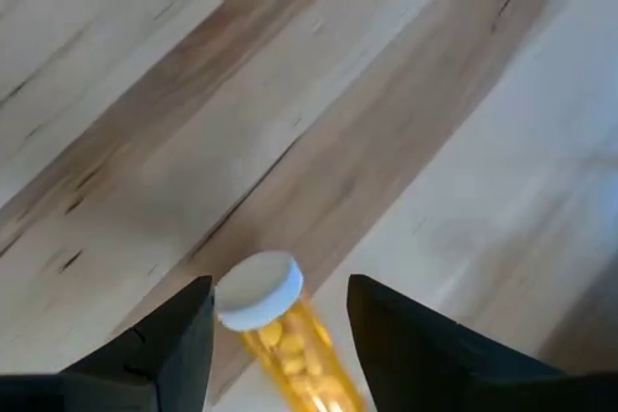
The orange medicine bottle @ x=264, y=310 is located 9 mm from the end effector's fingertips.
